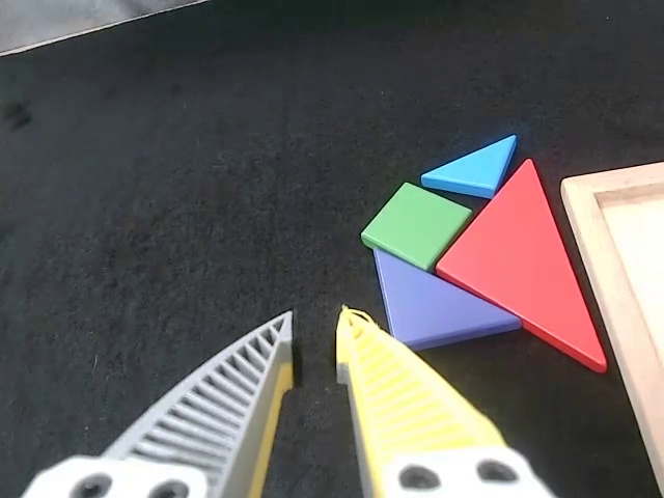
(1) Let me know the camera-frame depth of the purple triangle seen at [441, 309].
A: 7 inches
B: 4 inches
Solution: A: 7 inches
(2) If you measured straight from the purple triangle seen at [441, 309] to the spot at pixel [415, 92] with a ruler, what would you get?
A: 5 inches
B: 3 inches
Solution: A: 5 inches
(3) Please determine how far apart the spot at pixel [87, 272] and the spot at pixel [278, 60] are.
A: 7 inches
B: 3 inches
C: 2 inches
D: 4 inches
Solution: A: 7 inches
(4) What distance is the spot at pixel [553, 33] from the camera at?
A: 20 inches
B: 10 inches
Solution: B: 10 inches
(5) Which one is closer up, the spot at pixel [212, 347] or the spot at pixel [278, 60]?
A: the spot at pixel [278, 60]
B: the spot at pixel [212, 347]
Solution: B: the spot at pixel [212, 347]
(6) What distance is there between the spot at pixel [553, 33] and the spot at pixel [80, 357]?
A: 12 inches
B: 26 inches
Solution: A: 12 inches
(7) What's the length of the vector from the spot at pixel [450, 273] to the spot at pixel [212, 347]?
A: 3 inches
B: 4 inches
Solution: B: 4 inches
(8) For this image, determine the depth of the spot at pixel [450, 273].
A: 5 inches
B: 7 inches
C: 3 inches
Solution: B: 7 inches
